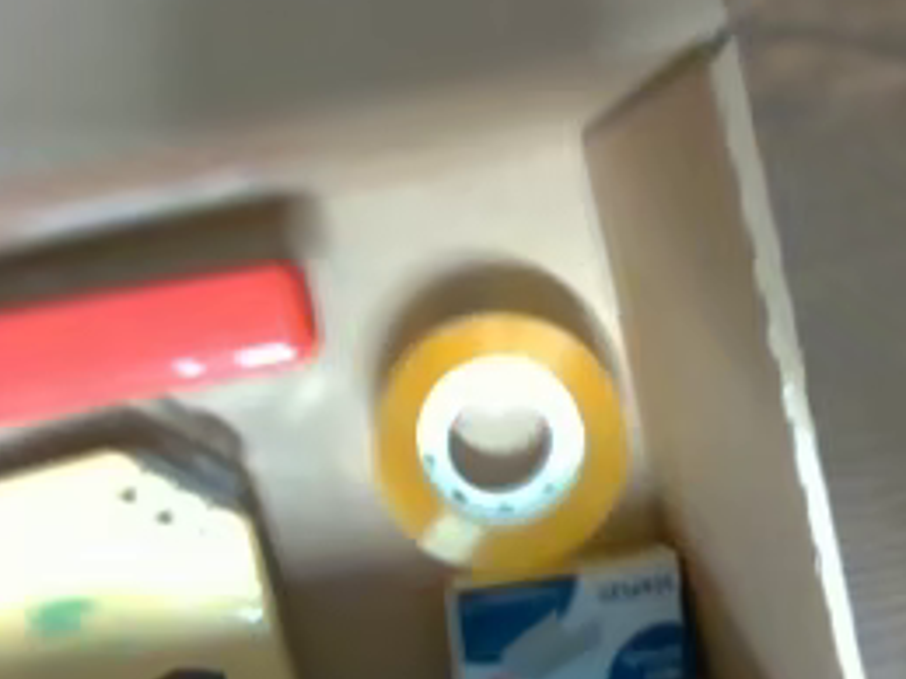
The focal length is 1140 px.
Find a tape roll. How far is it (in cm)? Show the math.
Position in the image: (494, 362)
Endpoints: (503, 313), (503, 572)
Apparent size = 572 − 313 = 259 px
Physical size ≈ 5.7 cm
Depth = focal length × physical size / apparent size = 1140 × 5.7 / 259 = 25.1 cm
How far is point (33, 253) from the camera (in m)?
0.235
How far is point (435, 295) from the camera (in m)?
0.258
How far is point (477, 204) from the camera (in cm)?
26.0
